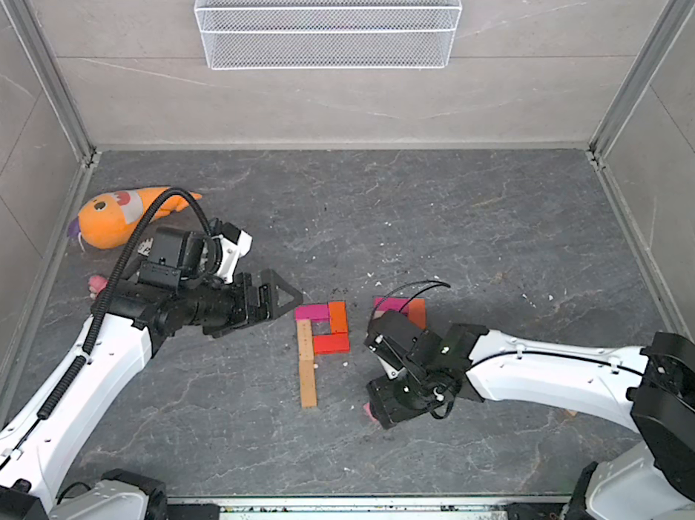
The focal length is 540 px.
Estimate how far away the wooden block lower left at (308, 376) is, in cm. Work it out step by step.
Endpoints: (308, 344), (308, 408)
Actual size ≈ 10.1 cm
Apparent size = 408 − 344 = 64 px
Distance from the camera = focal length × actual size ÷ apparent size = 540 × 10.1 ÷ 64 = 85.2 cm
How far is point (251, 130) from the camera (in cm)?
124.8
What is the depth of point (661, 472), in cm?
47.3
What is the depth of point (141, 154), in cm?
121.9
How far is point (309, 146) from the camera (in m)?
1.251
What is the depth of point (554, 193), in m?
1.156
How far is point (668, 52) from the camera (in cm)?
105.0
